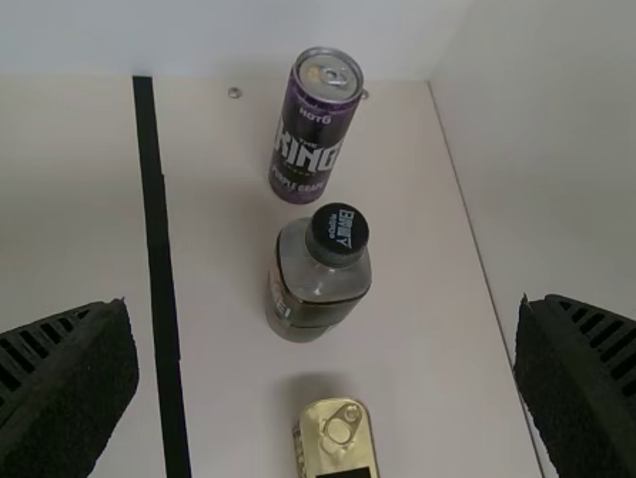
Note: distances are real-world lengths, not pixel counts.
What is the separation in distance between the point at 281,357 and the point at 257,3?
32.0 cm

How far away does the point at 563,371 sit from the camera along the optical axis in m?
0.086

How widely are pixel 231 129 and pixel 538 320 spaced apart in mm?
510

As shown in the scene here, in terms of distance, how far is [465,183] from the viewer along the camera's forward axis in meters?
0.592

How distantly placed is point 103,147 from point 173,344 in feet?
0.656

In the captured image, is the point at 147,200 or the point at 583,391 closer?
the point at 583,391

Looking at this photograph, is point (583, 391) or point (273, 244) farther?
point (273, 244)

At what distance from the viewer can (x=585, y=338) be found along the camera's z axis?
0.091 metres

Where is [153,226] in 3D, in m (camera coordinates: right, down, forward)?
(-0.146, -0.011, 0.517)

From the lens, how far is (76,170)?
1.728ft

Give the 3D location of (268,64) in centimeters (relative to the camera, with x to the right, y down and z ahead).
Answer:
(-5.0, -17.9, 60.0)

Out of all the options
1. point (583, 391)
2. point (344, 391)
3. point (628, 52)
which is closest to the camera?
point (583, 391)

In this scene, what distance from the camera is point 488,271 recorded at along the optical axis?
560 mm

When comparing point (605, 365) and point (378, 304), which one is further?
point (378, 304)

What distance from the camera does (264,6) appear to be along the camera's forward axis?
0.533 m

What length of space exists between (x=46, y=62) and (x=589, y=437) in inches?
23.17

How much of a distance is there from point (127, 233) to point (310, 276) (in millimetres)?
207

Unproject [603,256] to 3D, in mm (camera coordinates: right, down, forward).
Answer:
(218, 13, 409)

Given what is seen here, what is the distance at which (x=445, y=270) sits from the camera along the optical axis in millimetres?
555

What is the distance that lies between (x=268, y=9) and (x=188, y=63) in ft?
0.329

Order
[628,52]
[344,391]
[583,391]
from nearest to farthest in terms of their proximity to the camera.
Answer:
[583,391]
[628,52]
[344,391]

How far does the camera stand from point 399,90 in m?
0.646

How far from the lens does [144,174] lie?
53.8 cm
